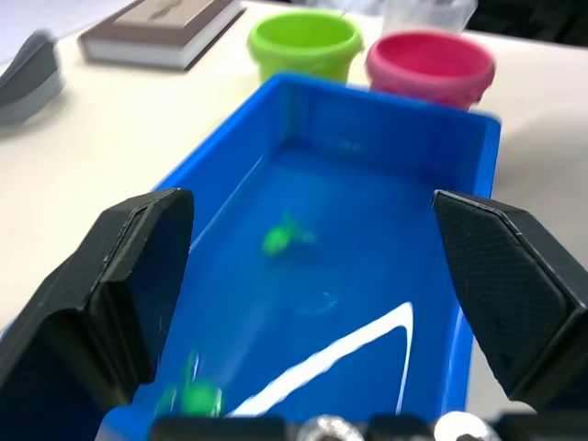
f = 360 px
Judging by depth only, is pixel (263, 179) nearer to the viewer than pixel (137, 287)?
no
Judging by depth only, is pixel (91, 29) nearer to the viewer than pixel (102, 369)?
no
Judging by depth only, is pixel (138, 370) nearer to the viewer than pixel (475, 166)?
yes
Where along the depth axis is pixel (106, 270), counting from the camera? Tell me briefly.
2.3 inches.
